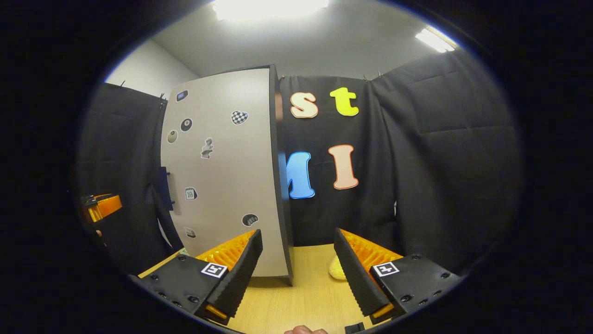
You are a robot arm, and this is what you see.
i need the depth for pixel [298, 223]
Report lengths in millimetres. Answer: around 855 mm
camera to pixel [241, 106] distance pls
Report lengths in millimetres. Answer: around 362 mm
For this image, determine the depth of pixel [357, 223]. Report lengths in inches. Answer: around 34.8 in
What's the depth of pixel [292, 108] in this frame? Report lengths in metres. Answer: around 0.905 m
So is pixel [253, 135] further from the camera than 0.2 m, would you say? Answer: yes
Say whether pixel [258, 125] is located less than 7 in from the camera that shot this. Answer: no
